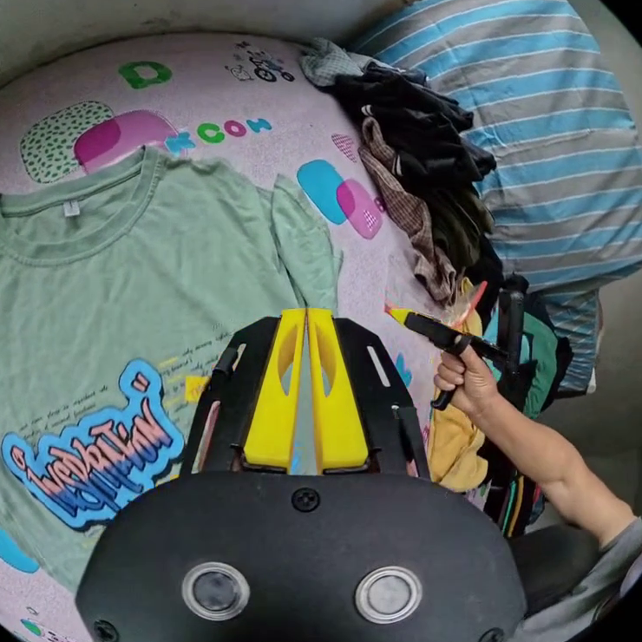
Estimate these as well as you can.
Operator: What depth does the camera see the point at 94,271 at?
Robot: I'd estimate 17.4 cm.
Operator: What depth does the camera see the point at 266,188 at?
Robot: I'd estimate 33.2 cm.
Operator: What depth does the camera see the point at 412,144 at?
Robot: I'd estimate 43.7 cm.
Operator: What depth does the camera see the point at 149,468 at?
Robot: I'd estimate 18.4 cm.
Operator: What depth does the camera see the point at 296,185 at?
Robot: I'd estimate 37.4 cm.
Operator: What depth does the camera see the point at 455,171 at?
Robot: I'd estimate 40.0 cm.
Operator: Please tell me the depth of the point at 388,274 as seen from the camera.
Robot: It's about 51.7 cm away.
